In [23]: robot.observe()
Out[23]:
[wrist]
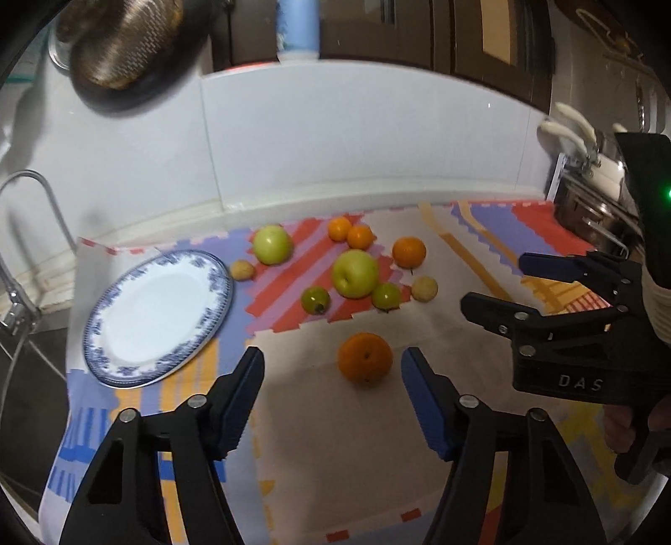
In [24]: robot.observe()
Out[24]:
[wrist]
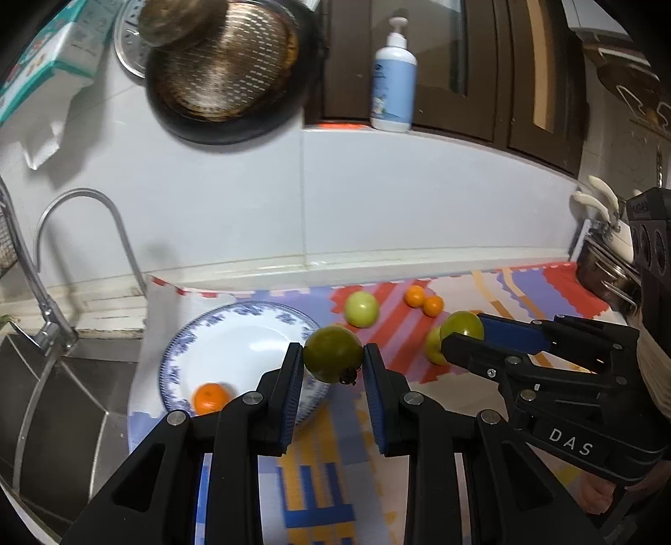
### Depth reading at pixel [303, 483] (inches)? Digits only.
7.1

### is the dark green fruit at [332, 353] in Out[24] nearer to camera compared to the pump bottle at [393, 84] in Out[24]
yep

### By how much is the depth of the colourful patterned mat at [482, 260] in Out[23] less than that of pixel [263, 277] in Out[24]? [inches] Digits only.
2.5

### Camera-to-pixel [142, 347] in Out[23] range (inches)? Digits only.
8.5

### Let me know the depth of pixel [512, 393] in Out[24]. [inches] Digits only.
3.3

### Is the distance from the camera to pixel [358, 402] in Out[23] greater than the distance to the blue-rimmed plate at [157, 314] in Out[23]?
nope

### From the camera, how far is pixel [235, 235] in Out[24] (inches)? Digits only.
13.8

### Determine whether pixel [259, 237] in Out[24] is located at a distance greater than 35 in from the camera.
nope

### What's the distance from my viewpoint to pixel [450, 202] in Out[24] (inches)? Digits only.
14.7

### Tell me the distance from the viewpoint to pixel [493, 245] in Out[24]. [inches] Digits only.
17.4

